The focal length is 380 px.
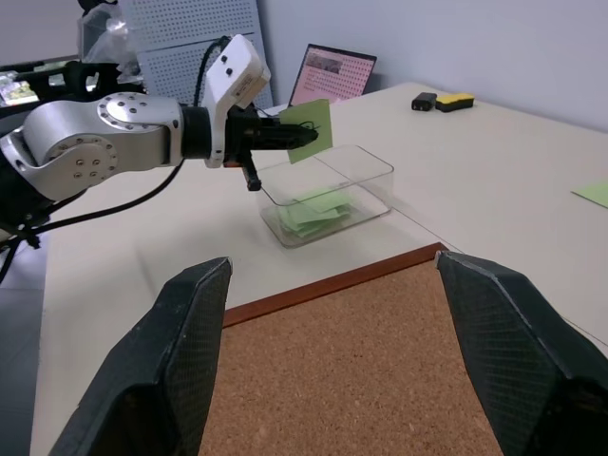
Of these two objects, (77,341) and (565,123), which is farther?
(565,123)

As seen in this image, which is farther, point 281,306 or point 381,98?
point 381,98

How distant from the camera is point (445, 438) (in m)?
0.221

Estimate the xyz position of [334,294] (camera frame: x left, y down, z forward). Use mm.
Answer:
(-30, 58, 329)

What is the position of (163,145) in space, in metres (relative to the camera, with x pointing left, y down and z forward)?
(0.115, -0.071, 0.317)

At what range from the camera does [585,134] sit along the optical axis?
569 mm

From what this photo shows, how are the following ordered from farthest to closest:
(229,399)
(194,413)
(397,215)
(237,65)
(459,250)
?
1. (397,215)
2. (459,250)
3. (237,65)
4. (229,399)
5. (194,413)

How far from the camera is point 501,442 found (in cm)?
7.2

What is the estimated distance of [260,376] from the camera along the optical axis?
0.268 meters

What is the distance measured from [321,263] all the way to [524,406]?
0.319 metres

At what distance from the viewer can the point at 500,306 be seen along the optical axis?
0.071 m

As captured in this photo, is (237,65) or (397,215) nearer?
(237,65)

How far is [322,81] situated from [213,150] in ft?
2.777

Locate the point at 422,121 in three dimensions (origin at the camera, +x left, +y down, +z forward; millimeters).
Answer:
(-226, -200, 692)

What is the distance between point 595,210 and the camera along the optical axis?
41.0 cm

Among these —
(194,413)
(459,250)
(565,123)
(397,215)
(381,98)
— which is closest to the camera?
(194,413)

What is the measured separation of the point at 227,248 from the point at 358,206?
159 mm

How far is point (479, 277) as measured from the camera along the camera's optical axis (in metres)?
0.080

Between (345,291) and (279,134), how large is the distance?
0.159 metres

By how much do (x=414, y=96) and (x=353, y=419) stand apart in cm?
72.9

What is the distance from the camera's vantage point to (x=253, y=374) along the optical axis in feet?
0.887

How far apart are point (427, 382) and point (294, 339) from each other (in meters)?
0.101

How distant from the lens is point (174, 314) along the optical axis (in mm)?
68
